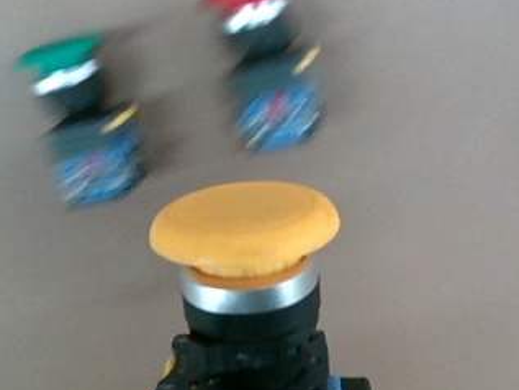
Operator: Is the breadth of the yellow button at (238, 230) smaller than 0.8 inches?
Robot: No
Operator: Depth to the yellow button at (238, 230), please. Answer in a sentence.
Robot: The yellow button at (238, 230) has a depth from the camera of 4.9 inches.
